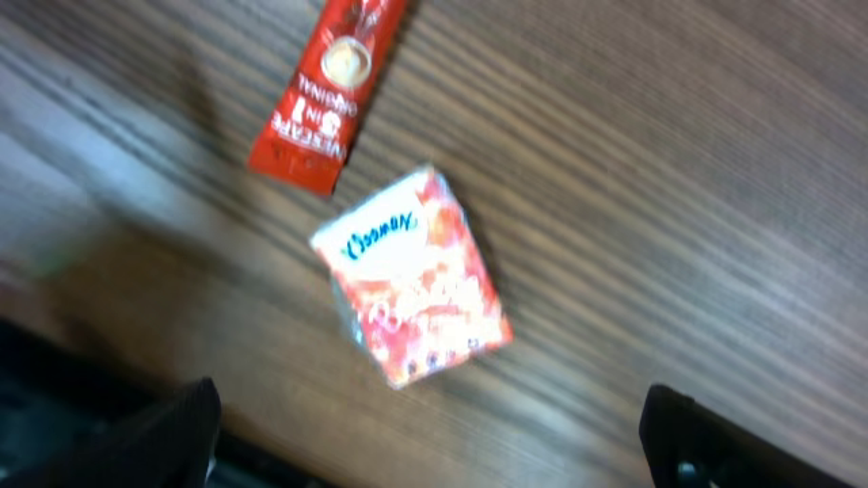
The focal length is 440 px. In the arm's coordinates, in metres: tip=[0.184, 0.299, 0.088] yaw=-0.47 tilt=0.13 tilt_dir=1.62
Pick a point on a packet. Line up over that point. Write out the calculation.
Packet: at (396, 248)
Where the gripper would land: (442, 276)
Offset right in the picture ≈ -0.017 m
Offset up in the picture ≈ 0.011 m
Picture right, in the arm's axes = (cos(yaw), sin(yaw)) = (cos(-0.47), sin(-0.47)) = (0.892, -0.453)
Picture up, in the arm's axes = (-sin(yaw), cos(yaw)) = (0.453, 0.892)
Move = offset right × picture right + offset up × picture up = -0.017 × (0.892, -0.453) + 0.011 × (0.453, 0.892) = (-0.010, 0.018) m
New position = tip + move = (0.184, 0.299) + (-0.010, 0.018) = (0.174, 0.317) m
Distance to move = √((-0.010)² + 0.018²) = 0.021 m
Lined up to begin with (within 0.02 m)? 0.021 ≥ 0.02, so no
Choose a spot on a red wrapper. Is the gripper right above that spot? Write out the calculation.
Red wrapper: at (300, 155)
Where the gripper would land: (442, 276)
Offset right in the picture ≈ -0.057 m
Offset up in the picture ≈ 0.041 m
Picture right, in the arm's axes = (cos(yaw), sin(yaw)) = (cos(-0.47), sin(-0.47)) = (0.892, -0.453)
Picture up, in the arm's axes = (-sin(yaw), cos(yaw)) = (0.453, 0.892)
Move = offset right × picture right + offset up × picture up = -0.057 × (0.892, -0.453) + 0.041 × (0.453, 0.892) = (-0.032, 0.062) m
New position = tip + move = (0.184, 0.299) + (-0.032, 0.062) = (0.152, 0.361) m
Distance to move = √((-0.032)² + 0.062²) = 0.070 m
Lined up (within 0.02 m)? 0.070 ≥ 0.02, so no
